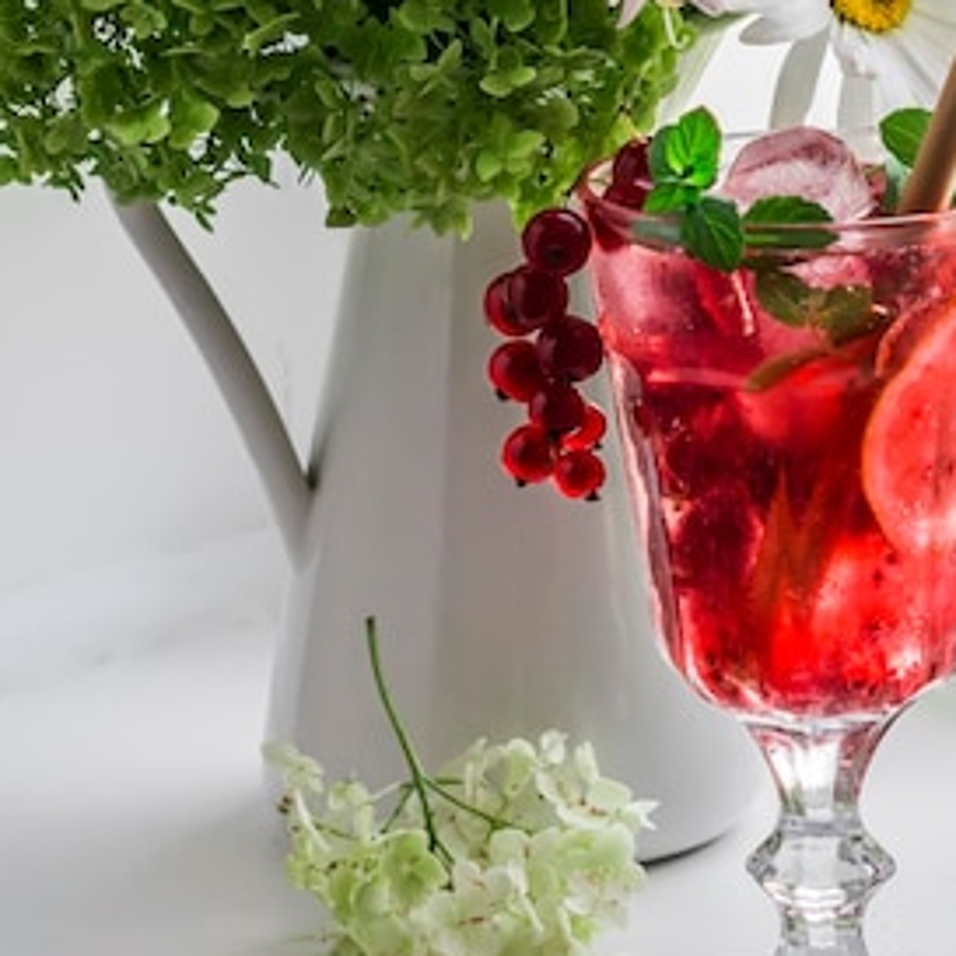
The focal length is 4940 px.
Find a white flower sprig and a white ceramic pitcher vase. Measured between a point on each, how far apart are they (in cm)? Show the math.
White flower sprig: at (467, 856), depth ≈ 94.7 cm
White ceramic pitcher vase: at (449, 544), depth ≈ 99.0 cm
Offset in the image plane ≈ 5.8 cm
Depth offset = 99.0 - 94.7 = 4.3 cm
Straight-line distance = sqrt(offset in the image plane^2 + depth offset^2) = sqrt(5.8^2 + 4.3^2) = 7.2 cm
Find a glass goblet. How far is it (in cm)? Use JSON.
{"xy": [810, 569], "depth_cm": 89.0}
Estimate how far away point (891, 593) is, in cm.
89.9
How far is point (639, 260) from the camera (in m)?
0.88
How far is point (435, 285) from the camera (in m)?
0.99
